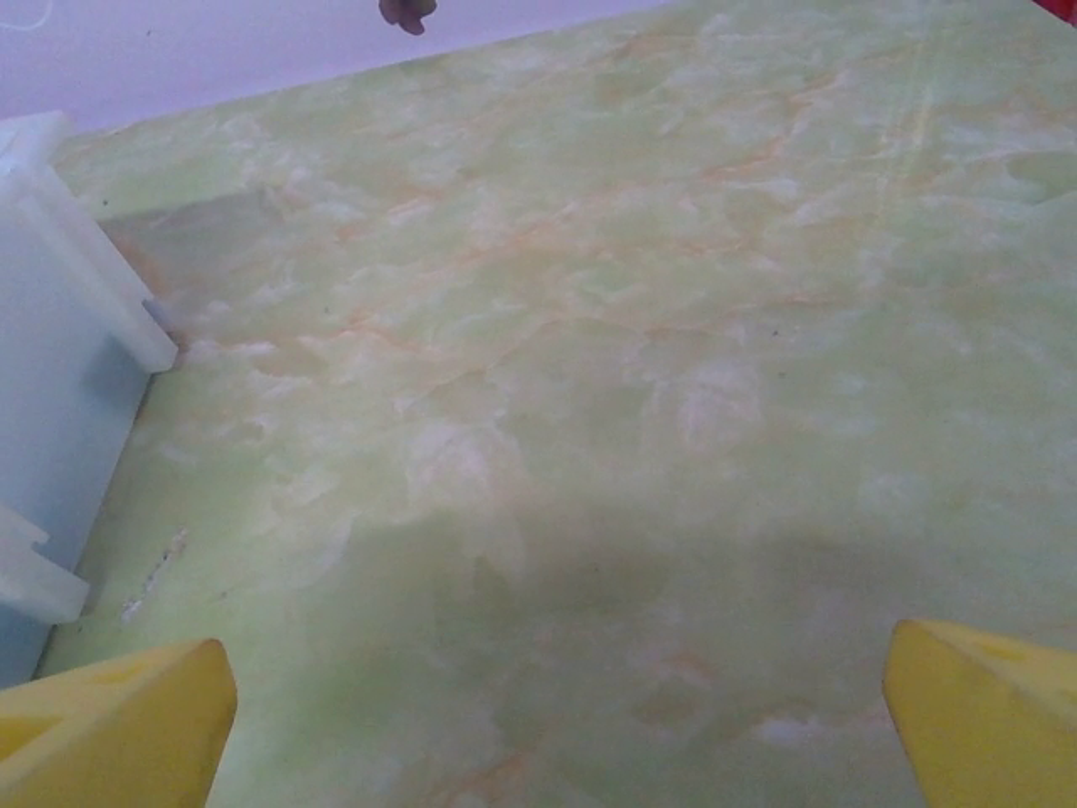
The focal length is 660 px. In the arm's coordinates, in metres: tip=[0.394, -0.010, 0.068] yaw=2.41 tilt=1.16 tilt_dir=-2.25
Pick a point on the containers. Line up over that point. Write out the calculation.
Containers: pixel (59, 337)
Going straight down, the gripper lands at: (595, 759)
Error right in the image ~ -0.143 m
Error up in the image ~ 0.105 m
Image right, in the arm's axes = (cos(yaw), sin(yaw)) = (cos(2.41), sin(2.41)) = (-0.744, 0.668)
Image up, in the arm's axes = (-sin(yaw), cos(yaw)) = (-0.668, -0.744)
Move = error right * image right + error up * image up = -0.143 * (-0.744, 0.668) + 0.105 * (-0.668, -0.744) = (0.036, -0.174) m
Goal = tip + move = (0.394, -0.010) + (0.036, -0.174) = (0.430, -0.184) m
Distance to move = sqrt(0.036**2 + (-0.174)**2) = 0.178 m
Lined up before the move (within 0.02 m)? 0.178 >= 0.02, so no
